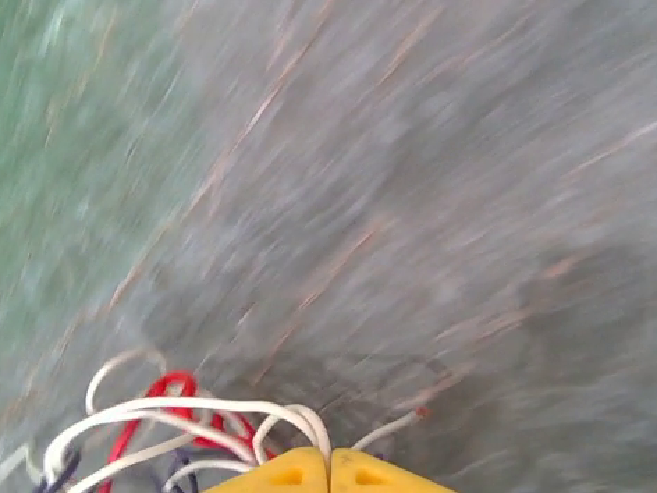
[request] In this photo, does point (617, 9) lie less than 20 cm from the point the shot was taken from?
(A) Yes (B) No
[reply] A
[request] Estimate depth: point (279, 3).
(A) 30.5 cm (B) 15.5 cm
[reply] B
[request] Point (93, 99) closer than point (592, 380)?
(A) No (B) Yes
[reply] A
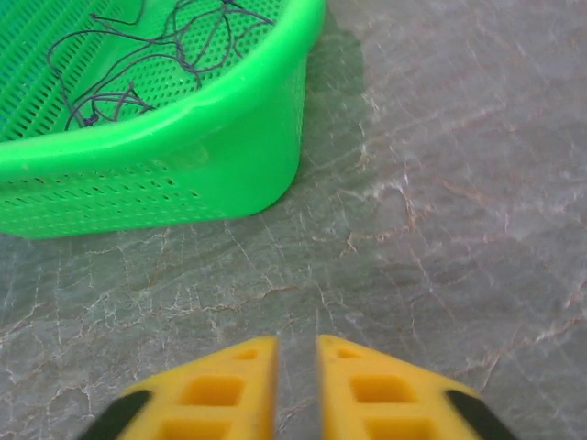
[request] In this photo, does point (329, 148) lie less than 26 cm from the point the shot was taken from?
(A) No (B) Yes
[reply] B
[request] Estimate depth: point (194, 131).
(A) 22.1 cm (B) 10.1 cm (C) 4.7 cm
[reply] B
[request] Point (177, 85) closer than point (433, 124)?
(A) No (B) Yes
[reply] A
